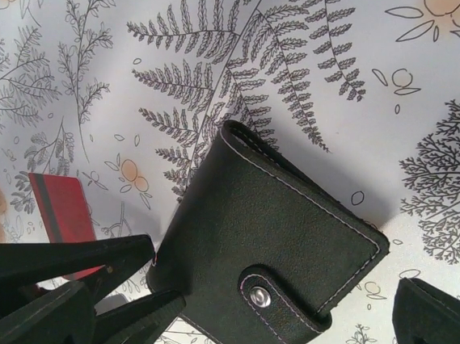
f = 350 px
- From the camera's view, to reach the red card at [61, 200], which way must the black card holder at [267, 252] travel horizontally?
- left
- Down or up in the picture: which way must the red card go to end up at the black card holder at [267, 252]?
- down
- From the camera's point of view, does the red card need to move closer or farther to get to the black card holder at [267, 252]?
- closer
